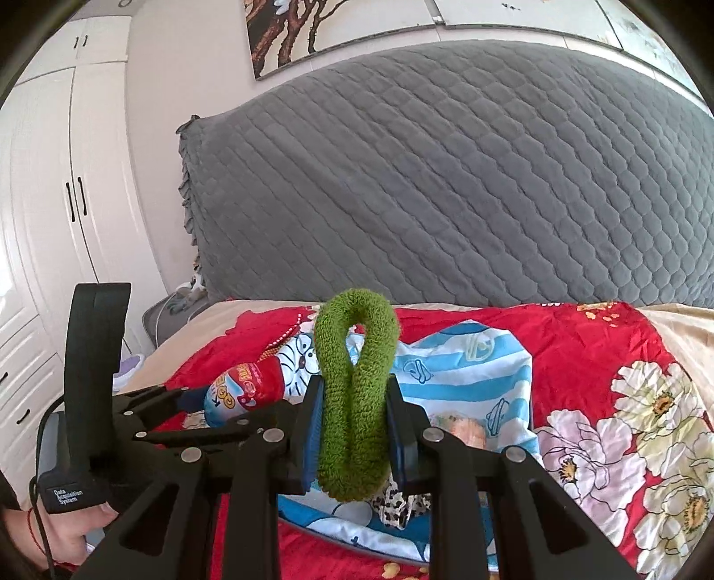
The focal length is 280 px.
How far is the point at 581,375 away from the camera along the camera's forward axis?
0.762 feet

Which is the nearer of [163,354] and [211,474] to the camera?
[211,474]

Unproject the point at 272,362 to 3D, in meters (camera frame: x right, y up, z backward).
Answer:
(-0.064, -0.040, -0.205)

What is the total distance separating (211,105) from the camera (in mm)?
730

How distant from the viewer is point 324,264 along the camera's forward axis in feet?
1.941

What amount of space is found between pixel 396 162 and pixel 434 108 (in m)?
0.136

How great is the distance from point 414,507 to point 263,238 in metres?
0.624

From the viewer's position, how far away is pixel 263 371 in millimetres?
190

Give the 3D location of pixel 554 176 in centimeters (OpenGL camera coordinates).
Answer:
(35.7, 24.3, -35.1)

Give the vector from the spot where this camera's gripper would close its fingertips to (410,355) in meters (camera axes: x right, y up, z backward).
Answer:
(0.063, -0.013, -0.179)

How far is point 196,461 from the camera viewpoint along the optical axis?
62 mm

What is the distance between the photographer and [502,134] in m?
0.362

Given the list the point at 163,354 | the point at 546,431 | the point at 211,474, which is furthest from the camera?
the point at 163,354

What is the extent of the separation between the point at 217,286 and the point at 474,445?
2.534 ft

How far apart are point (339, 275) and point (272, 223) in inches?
8.10

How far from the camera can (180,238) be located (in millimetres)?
1139

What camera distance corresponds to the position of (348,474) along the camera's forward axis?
0.302ft

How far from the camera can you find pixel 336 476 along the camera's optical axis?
9.2 centimetres

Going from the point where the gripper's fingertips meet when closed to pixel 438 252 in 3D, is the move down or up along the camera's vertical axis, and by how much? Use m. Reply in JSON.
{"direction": "up", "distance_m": 0.148}

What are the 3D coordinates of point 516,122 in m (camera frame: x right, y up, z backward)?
(0.290, 0.342, -0.340)

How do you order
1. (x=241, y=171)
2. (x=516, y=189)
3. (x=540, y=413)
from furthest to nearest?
(x=241, y=171) → (x=516, y=189) → (x=540, y=413)

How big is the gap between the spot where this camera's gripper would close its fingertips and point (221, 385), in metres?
0.108

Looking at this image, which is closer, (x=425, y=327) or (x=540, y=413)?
(x=540, y=413)

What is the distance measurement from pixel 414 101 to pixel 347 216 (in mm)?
278

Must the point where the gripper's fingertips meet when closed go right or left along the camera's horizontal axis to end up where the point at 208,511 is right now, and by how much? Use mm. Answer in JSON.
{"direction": "left", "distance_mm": 43}

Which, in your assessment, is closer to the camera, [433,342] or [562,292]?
[433,342]

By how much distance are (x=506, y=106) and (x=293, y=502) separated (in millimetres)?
636
